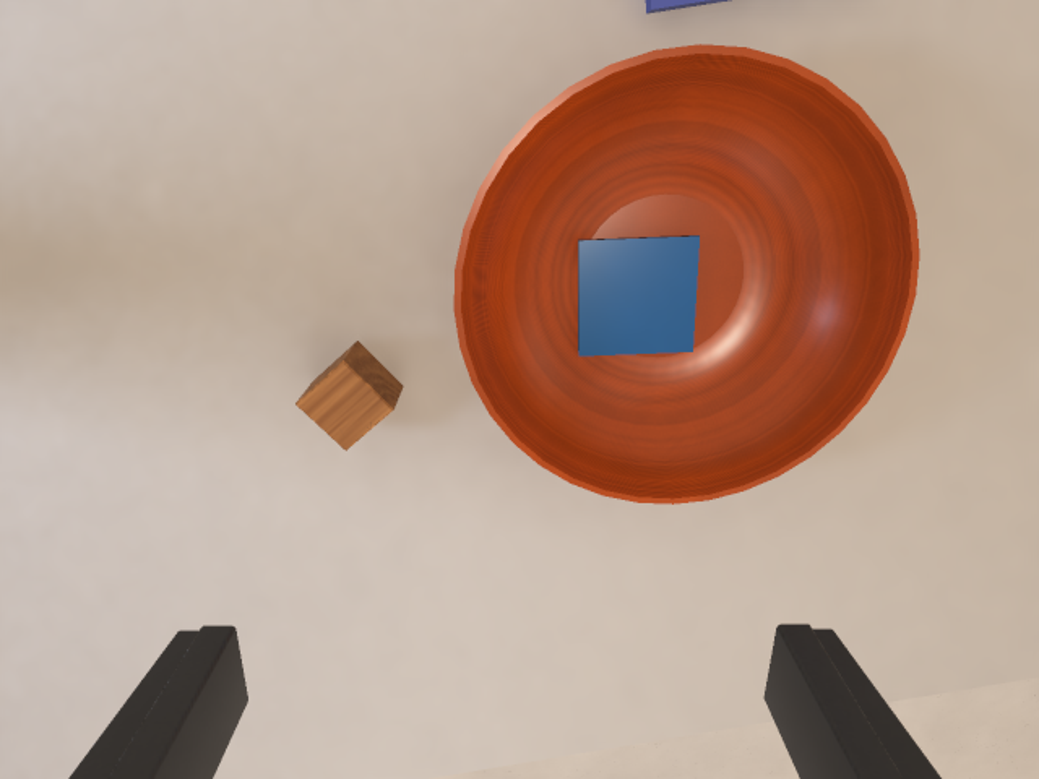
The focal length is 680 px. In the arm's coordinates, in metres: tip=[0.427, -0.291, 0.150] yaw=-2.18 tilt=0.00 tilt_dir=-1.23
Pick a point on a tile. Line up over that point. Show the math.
Tile: pixel (637, 294)
Where the gripper would land: (508, 335)
Gap right in the picture ≈ 0.062 m
Gap up in the picture ≈ 0.016 m
Picture right, in the arm's axes = (cos(yaw), sin(yaw)) = (cos(-2.18), sin(-2.18)) = (-0.572, -0.820)
Picture up, in the arm's axes = (-sin(yaw), cos(yaw)) = (0.820, -0.572)
Move = gap right × picture right + gap up × picture up = 0.062 × (-0.572, -0.820) + 0.016 × (0.820, -0.572) = (-0.022, -0.060) m
New position = tip + move = (0.427, -0.291) + (-0.022, -0.060) = (0.405, -0.351) m
Length of the move = √((-0.022)² + (-0.060)²) = 0.064 m
Lined up already (within 0.02 m)? 0.064 ≥ 0.02, so no
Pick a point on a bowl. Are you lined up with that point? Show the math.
Bowl: pixel (763, 284)
Where the gripper would land: (508, 335)
Gap right in the picture ≈ 0.124 m
Gap up in the picture ≈ 0.020 m
Picture right, in the arm's axes = (cos(yaw), sin(yaw)) = (cos(-2.18), sin(-2.18)) = (-0.572, -0.820)
Picture up, in the arm's axes = (-sin(yaw), cos(yaw)) = (0.820, -0.572)
Move = gap right × picture right + gap up × picture up = 0.124 × (-0.572, -0.820) + 0.020 × (0.820, -0.572) = (-0.055, -0.113) m
New position = tip + move = (0.427, -0.291) + (-0.055, -0.113) = (0.372, -0.404) m
Length of the move = √((-0.055)² + (-0.113)²) = 0.126 m
Lined up (within 0.02 m)? 0.126 ≥ 0.02, so no
